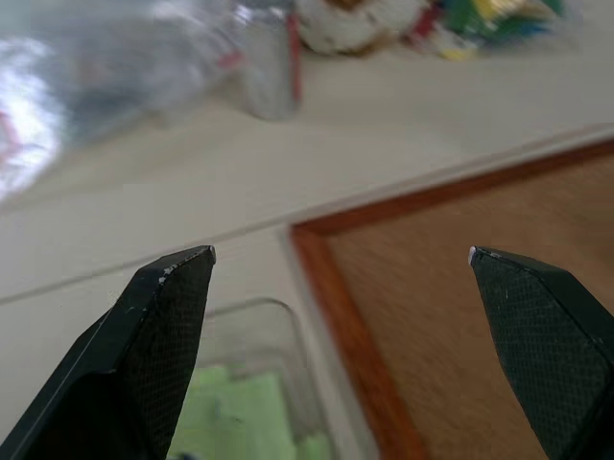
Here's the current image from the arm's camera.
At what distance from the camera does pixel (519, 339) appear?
about 3.2 inches
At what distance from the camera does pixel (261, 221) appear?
about 11.5 inches
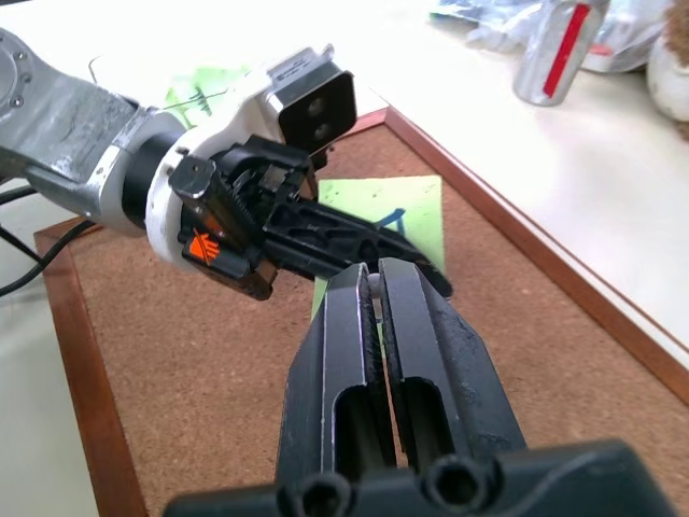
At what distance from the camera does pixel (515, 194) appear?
about 13.2 inches
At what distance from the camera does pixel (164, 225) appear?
about 6.2 inches
